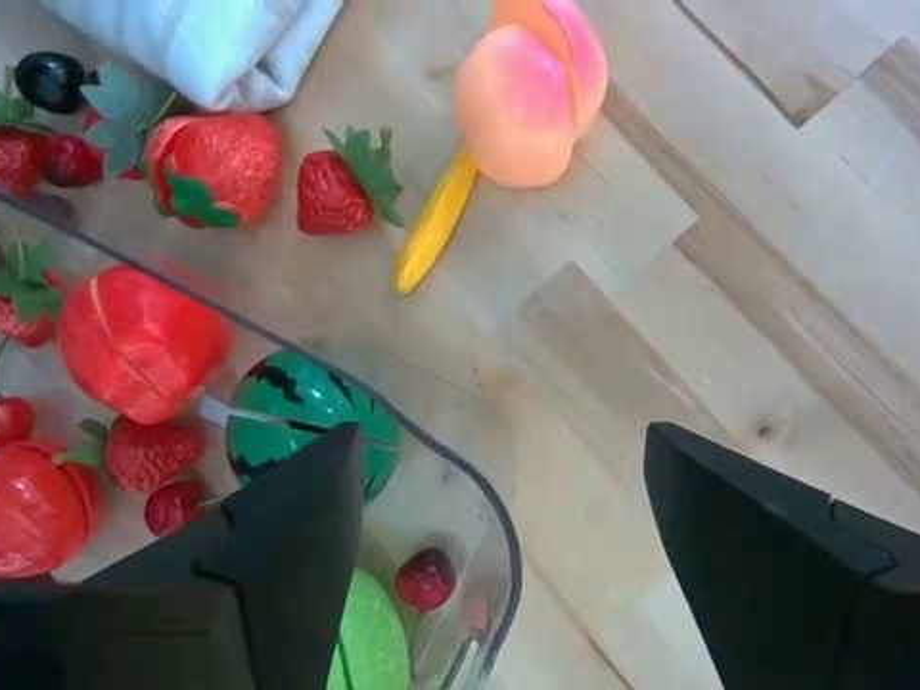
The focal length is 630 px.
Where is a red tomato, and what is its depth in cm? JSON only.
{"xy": [142, 334], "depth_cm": 20.8}
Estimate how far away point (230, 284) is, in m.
0.262
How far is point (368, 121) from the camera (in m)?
0.247
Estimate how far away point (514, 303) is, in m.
0.241
